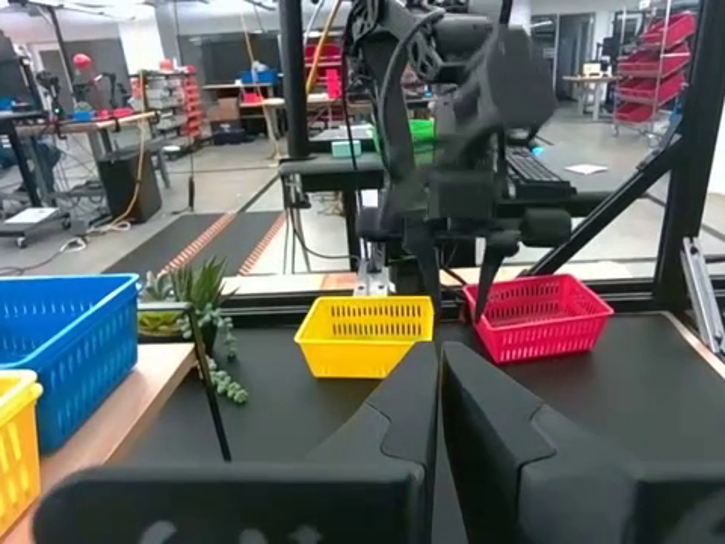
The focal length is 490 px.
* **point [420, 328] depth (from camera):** 63.2cm
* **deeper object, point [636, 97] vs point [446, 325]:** point [636, 97]
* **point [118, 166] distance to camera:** 403.3cm
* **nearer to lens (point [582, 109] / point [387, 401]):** point [387, 401]
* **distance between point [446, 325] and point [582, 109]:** 467.3cm
